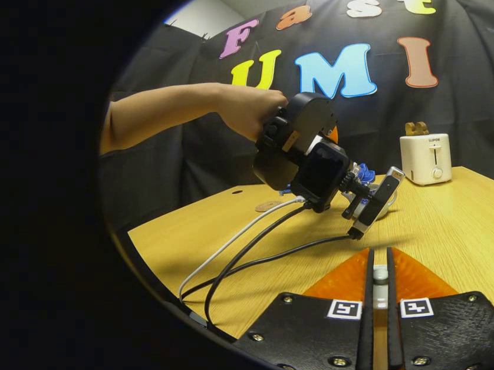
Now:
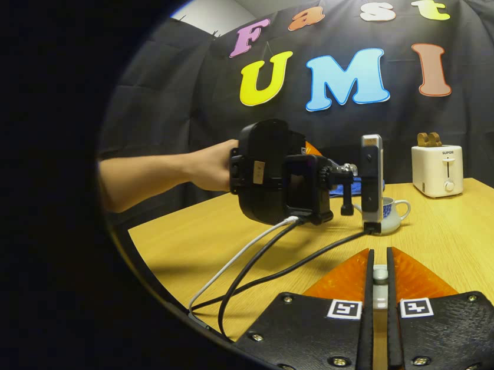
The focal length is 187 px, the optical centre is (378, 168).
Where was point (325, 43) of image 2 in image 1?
[313, 40]
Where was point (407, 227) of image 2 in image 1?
[394, 213]
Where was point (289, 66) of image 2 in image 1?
[278, 64]
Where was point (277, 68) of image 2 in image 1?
[267, 67]
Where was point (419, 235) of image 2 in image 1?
[406, 220]
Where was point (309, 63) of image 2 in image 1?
[297, 61]
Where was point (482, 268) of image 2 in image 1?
[469, 251]
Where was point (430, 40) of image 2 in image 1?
[415, 34]
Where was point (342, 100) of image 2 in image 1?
[330, 94]
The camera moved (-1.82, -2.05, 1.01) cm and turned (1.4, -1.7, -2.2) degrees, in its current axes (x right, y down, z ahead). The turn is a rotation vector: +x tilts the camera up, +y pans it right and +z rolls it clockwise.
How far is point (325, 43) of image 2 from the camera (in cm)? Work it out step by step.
Same point in image 1: (313, 40)
Lens distortion: too large to triangulate
Depth ≈ 68.2 cm
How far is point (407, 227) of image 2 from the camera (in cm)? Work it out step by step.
Same point in image 1: (394, 213)
Lens distortion: too large to triangulate
Depth ≈ 37.1 cm
